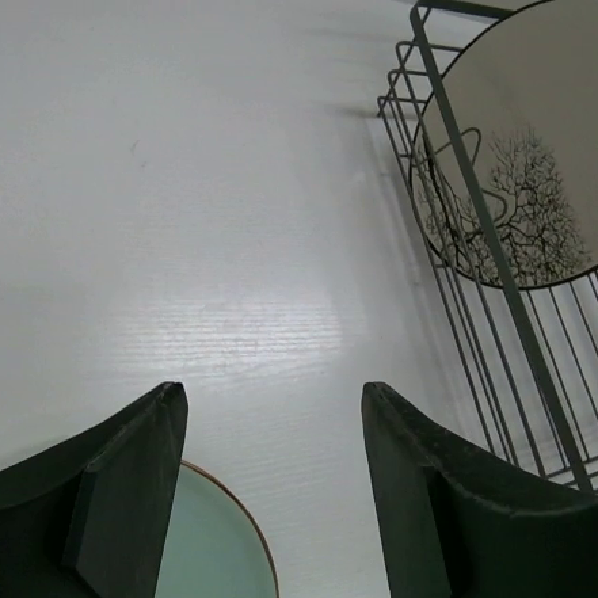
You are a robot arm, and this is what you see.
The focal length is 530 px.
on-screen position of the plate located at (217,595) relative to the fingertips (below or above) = below
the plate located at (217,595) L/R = left
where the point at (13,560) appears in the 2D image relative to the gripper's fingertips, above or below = below
